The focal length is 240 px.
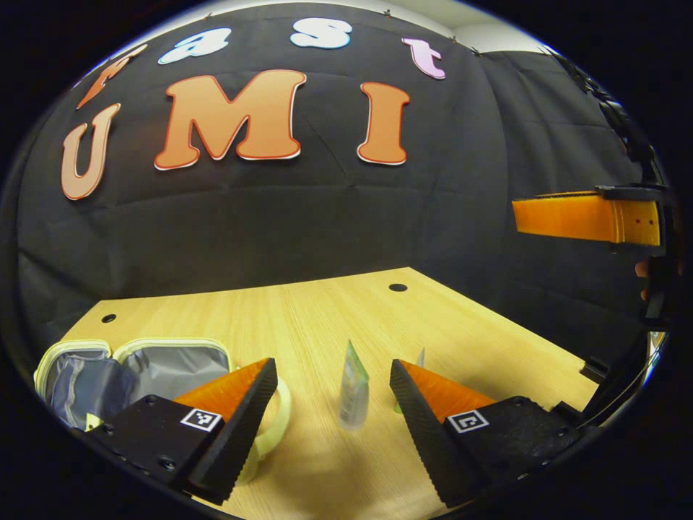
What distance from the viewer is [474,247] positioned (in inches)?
34.98

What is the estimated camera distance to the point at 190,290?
58.5 centimetres

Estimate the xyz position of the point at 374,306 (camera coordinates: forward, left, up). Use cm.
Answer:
(56.4, -7.0, -13.2)

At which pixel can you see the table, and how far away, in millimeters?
(323,317), 513 millimeters

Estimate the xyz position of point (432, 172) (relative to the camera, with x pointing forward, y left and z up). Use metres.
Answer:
(0.713, -0.300, 0.346)

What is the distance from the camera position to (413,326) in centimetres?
47.2

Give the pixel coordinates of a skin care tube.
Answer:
(353, 393)

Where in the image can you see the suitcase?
(138,367)

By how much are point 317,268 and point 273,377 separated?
583 millimetres

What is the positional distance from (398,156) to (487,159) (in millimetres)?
452

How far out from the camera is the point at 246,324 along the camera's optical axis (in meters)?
0.471

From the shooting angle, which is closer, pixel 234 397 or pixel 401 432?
pixel 234 397

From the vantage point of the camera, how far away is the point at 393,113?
575mm

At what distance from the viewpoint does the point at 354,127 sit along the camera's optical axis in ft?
1.845

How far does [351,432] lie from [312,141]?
702mm

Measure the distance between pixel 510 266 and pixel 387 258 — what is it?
51.2cm

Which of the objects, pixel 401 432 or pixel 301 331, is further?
pixel 301 331

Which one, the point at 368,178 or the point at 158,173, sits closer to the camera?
the point at 158,173

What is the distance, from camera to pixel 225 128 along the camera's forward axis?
1.429 ft

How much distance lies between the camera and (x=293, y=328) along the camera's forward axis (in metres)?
0.469
